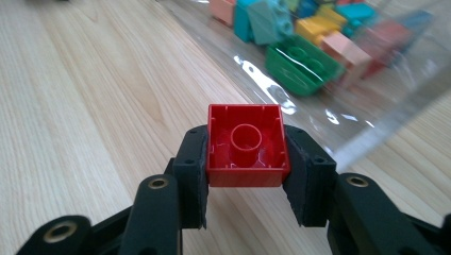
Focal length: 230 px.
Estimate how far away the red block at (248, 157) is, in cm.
9.1
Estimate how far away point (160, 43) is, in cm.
20.6
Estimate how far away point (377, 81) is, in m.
0.186
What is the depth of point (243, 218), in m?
0.127
